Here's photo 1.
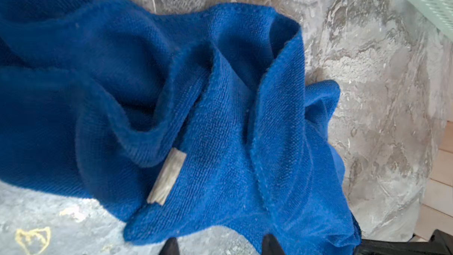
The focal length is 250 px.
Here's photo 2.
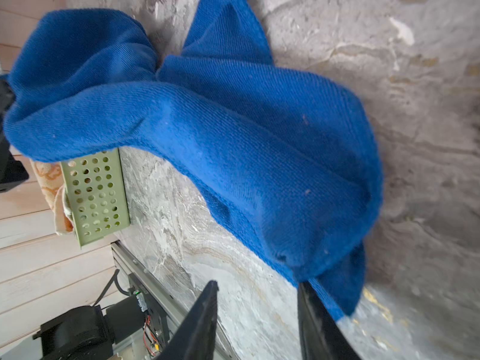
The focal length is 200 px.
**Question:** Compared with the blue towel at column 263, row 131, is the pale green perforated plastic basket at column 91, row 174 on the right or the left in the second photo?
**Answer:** Left.

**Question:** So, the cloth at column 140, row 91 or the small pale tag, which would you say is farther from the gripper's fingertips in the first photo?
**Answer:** The cloth.

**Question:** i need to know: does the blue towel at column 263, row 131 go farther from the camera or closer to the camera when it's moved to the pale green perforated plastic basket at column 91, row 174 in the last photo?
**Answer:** Farther.

